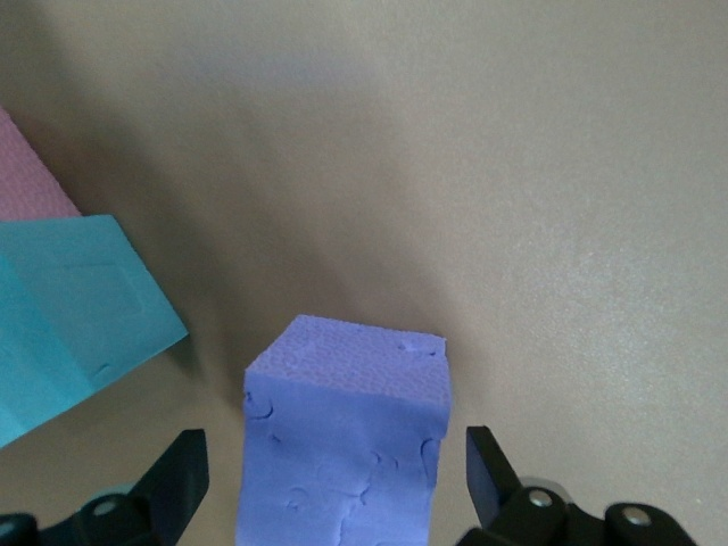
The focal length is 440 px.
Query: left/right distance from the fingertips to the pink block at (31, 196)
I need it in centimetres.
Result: Roughly 11.8 centimetres left for the pink block at (31, 196).
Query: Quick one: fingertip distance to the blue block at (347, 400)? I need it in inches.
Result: 1.8 inches.
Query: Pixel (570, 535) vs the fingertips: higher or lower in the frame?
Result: In the frame, pixel (570, 535) appears lower than the fingertips.
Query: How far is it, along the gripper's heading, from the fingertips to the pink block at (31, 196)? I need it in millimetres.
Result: About 15 millimetres, forward only.
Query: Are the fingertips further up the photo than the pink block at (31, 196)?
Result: No.
